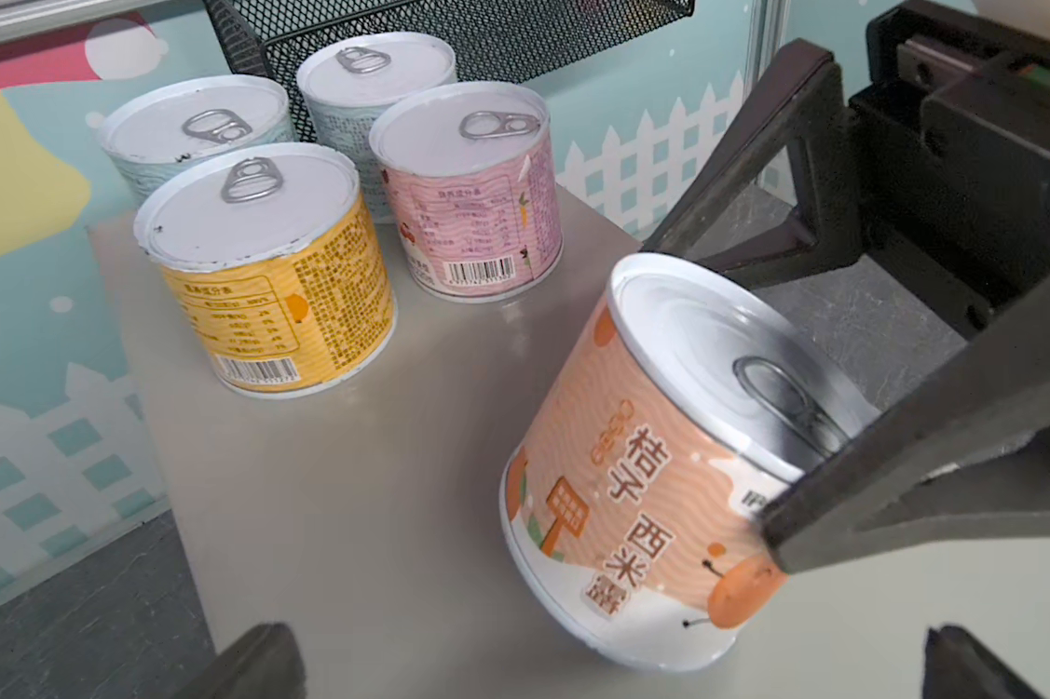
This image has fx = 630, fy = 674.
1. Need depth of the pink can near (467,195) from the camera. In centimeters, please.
I'd say 24.4 centimeters.
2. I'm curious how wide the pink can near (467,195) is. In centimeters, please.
About 6.8 centimeters.
